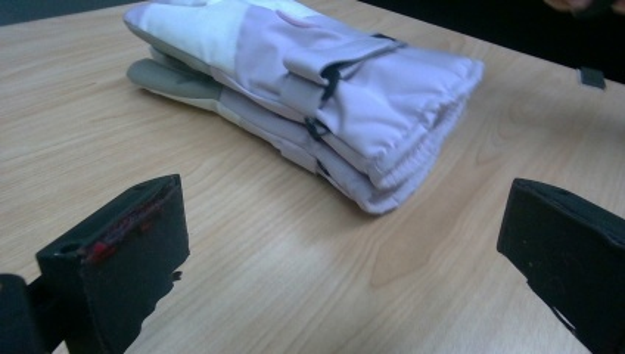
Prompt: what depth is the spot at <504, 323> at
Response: 5.6 inches.

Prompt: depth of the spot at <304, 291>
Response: 5.8 inches.

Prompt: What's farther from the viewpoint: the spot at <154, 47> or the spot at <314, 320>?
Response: The spot at <154, 47>.

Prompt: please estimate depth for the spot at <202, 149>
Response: 8.6 inches.

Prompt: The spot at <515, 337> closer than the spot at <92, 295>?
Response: No.

